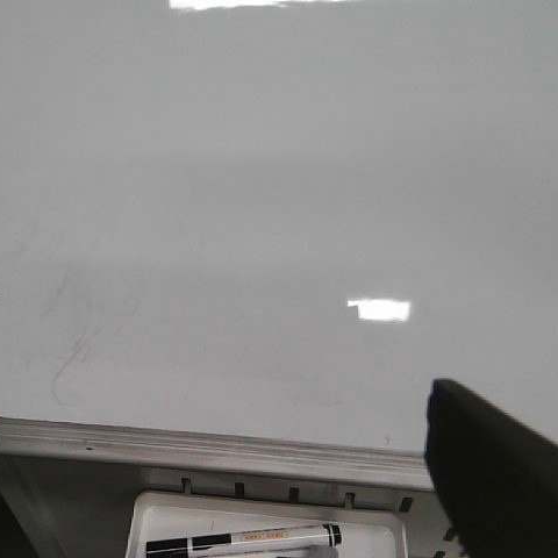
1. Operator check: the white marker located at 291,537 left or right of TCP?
right
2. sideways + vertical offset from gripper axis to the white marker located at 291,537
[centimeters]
6.1 to the right, then 26.0 down
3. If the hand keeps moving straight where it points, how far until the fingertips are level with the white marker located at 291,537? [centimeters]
22.2
